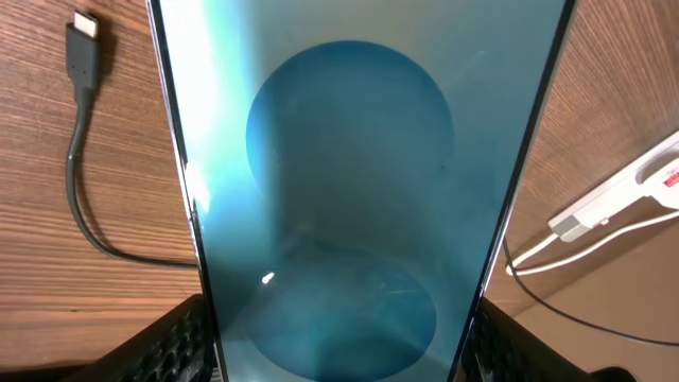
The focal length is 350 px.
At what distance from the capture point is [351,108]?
0.07 meters

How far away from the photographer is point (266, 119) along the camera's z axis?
0.228 ft

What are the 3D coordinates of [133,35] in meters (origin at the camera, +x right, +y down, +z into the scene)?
(-0.086, -0.065, 0.141)

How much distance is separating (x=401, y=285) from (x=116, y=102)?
0.507 feet

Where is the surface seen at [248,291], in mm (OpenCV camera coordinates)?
(-24, 26, 90)

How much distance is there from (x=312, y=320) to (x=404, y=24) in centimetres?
7.6

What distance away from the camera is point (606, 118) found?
297 mm

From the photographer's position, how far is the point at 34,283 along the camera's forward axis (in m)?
0.23

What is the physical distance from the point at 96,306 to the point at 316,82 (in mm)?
300

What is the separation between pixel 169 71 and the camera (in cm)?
6.5

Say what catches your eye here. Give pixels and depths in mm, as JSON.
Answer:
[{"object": "phone", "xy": [350, 159], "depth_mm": 73}]

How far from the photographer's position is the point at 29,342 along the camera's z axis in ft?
0.92

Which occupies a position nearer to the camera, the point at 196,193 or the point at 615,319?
the point at 196,193

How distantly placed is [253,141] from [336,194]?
0.070 feet

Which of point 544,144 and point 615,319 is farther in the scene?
point 615,319

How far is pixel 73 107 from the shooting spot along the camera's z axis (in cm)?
15.5

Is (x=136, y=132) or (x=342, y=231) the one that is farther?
(x=136, y=132)

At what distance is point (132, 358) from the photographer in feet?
0.20
